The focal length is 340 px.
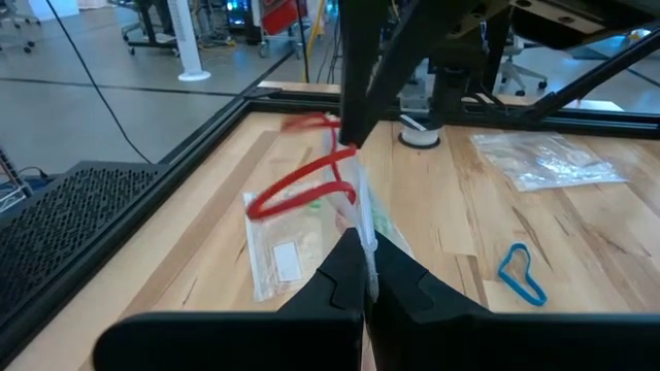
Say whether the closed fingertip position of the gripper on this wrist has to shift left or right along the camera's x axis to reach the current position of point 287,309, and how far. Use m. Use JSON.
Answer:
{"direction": "left", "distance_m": 0.018}

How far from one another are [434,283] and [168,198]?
16.15 inches

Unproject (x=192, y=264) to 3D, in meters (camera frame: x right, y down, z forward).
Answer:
(-0.136, 0.074, 0.324)

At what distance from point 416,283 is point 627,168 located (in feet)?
1.885

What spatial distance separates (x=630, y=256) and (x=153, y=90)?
3275mm

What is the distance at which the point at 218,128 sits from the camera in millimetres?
538

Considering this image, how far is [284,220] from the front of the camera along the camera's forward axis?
0.375 meters

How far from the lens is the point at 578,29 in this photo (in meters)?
0.141

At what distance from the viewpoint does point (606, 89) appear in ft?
9.531

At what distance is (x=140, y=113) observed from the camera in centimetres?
244.5

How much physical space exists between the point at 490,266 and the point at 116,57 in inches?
179.28

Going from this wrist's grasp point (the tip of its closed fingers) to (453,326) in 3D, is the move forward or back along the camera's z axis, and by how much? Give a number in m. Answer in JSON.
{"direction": "back", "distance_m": 0.068}

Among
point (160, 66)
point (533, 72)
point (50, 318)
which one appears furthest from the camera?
point (160, 66)

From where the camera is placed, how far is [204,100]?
8.759ft

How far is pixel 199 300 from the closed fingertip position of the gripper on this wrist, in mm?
234

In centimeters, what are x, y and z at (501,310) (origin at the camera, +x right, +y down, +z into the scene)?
(14.4, 10.4, 28.3)

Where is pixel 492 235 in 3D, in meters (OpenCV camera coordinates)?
(0.172, 0.051, 0.359)

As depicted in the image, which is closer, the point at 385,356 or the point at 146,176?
the point at 385,356

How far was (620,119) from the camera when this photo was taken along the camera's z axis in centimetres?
58.1

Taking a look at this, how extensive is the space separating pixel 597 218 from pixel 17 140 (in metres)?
2.890

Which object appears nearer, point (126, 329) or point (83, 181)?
point (126, 329)

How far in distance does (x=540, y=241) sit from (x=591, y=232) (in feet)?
0.216

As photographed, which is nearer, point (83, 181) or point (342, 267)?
point (342, 267)

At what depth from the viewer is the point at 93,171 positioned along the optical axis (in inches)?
28.91

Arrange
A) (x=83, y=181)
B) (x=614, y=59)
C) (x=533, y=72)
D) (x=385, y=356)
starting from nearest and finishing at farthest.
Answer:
(x=385, y=356) → (x=614, y=59) → (x=83, y=181) → (x=533, y=72)

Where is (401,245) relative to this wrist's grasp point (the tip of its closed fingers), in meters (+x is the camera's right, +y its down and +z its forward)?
(0.060, 0.040, 0.233)

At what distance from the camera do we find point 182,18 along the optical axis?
276.4 centimetres
